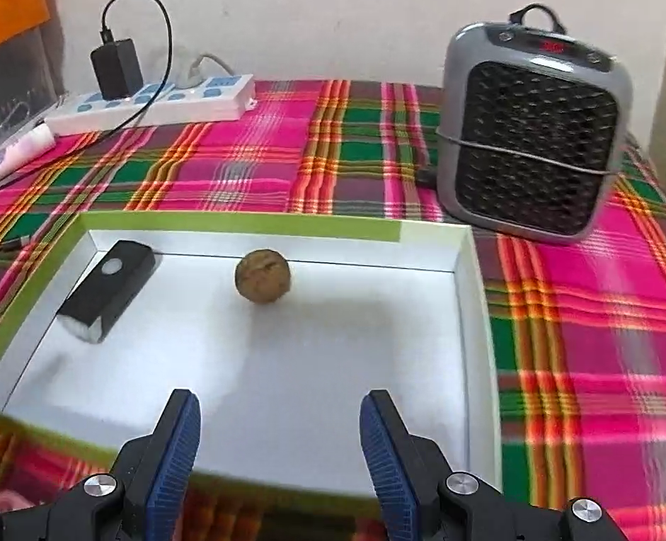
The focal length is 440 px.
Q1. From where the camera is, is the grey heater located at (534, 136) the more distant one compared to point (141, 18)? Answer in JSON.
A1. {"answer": false}

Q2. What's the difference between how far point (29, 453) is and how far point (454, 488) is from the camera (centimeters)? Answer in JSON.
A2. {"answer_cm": 8.7}

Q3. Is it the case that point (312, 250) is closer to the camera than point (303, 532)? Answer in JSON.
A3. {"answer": false}

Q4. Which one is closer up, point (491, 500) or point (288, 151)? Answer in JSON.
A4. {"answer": "point (491, 500)"}

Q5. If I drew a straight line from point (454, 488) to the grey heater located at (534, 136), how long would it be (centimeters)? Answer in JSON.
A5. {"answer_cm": 21.1}

